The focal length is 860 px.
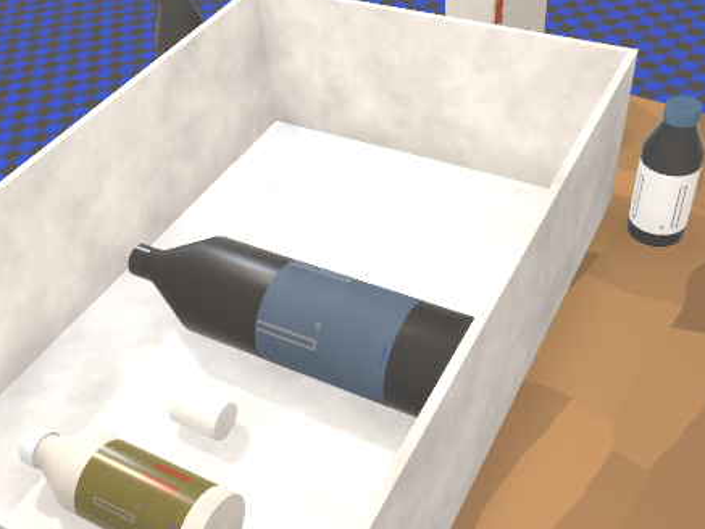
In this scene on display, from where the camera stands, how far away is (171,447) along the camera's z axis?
2.231ft

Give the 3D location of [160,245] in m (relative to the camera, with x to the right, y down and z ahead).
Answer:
(-0.193, -0.019, 0.862)

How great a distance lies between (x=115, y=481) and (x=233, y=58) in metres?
0.482

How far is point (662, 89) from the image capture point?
2.383 metres

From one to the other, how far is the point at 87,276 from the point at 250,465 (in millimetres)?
254

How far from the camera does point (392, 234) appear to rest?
85.2cm

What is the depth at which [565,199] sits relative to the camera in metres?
0.653

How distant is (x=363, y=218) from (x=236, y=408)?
269 mm

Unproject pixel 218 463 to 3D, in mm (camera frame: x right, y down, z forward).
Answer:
(-104, 155, 666)

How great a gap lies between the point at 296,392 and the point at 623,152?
46.2 cm

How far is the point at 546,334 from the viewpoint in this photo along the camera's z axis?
0.748 meters

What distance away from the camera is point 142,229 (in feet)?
2.769

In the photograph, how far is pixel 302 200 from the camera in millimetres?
901

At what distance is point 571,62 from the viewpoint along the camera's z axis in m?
0.787

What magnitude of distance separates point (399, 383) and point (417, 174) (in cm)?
33.9

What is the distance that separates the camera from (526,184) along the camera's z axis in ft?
2.943

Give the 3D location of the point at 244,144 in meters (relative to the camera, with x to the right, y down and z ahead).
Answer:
(-0.122, -0.136, 0.967)
